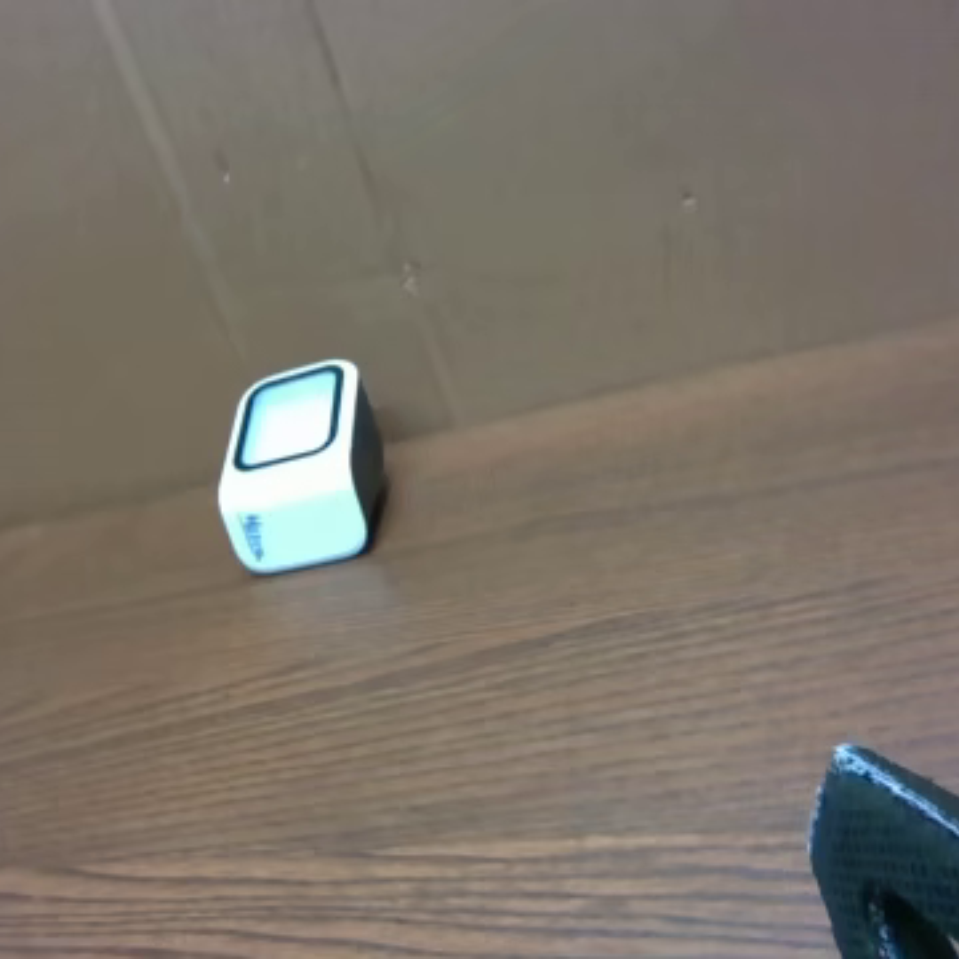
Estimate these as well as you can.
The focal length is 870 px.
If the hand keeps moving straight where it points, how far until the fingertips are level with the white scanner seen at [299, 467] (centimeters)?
Approx. 40.5 centimeters.
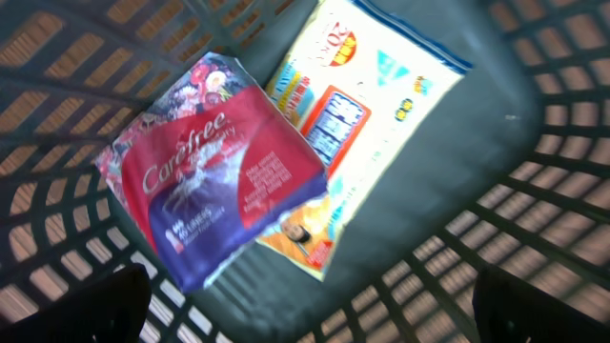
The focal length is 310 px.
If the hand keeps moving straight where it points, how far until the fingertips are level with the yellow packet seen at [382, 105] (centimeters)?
Approx. 17.7 centimeters.
